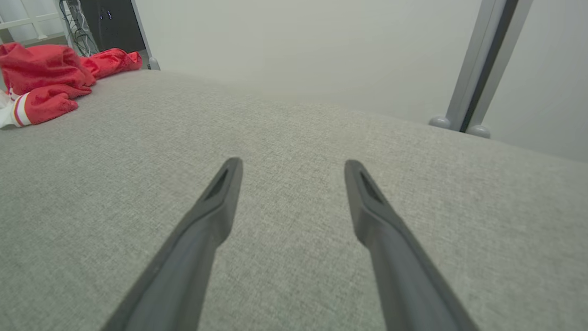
<question>The spot at pixel [413, 152] and the garment @ [36, 81]: which one is nearer to the camera?
a: the spot at pixel [413, 152] b: the garment @ [36, 81]</question>
<answer>a</answer>
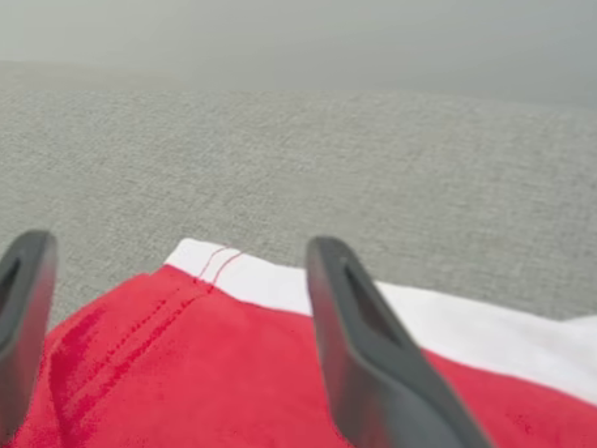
<question>The spot at pixel [419, 247] and the spot at pixel [344, 51]: which one is nearer to the camera?
a: the spot at pixel [344, 51] b: the spot at pixel [419, 247]</question>
<answer>b</answer>
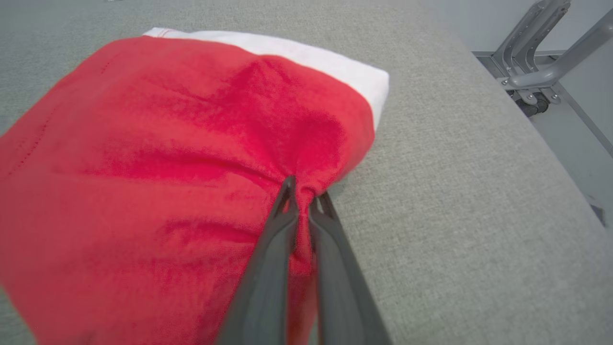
<question>The spot at pixel [316, 29] and the spot at pixel [535, 245]: which one is nearer to the camera?
a: the spot at pixel [316, 29] b: the spot at pixel [535, 245]</question>
<answer>b</answer>
